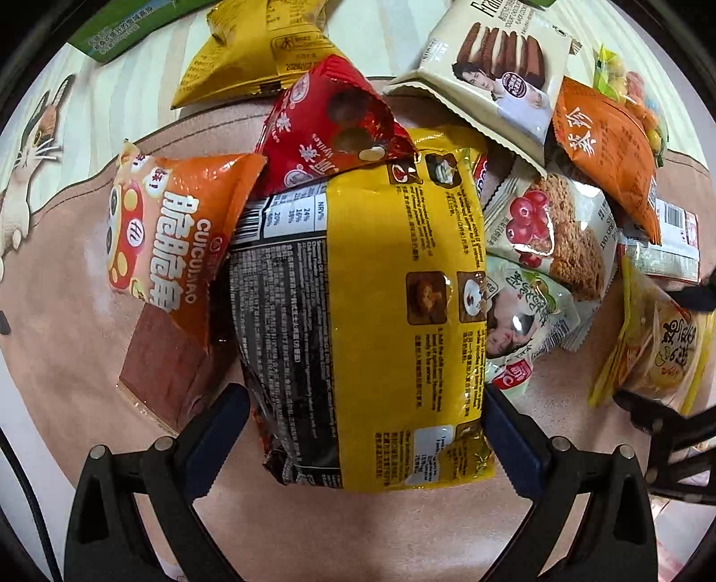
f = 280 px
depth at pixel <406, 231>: 85 mm.
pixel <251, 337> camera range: 89 mm.
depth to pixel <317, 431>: 89 mm.
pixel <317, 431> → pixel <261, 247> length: 67 mm.
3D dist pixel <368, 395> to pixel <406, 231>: 55 mm.
